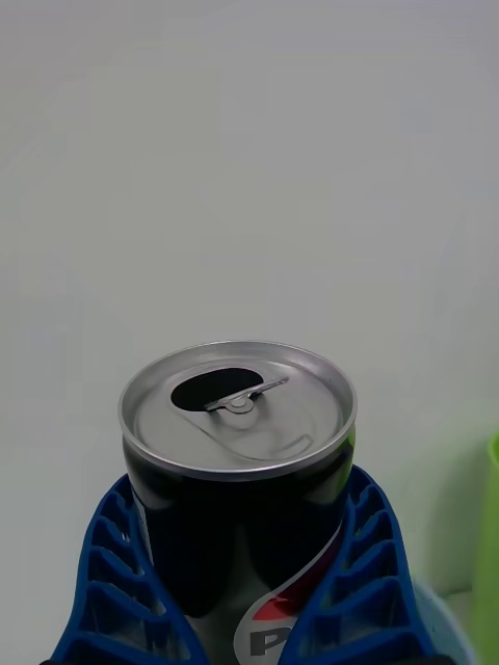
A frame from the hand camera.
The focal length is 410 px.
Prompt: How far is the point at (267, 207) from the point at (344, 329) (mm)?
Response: 124mm

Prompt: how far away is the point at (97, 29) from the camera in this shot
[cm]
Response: 28.0cm

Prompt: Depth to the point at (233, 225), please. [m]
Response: 0.322m

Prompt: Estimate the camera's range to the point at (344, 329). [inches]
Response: 14.1in

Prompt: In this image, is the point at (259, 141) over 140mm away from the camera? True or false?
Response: True

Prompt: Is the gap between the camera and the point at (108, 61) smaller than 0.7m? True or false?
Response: True

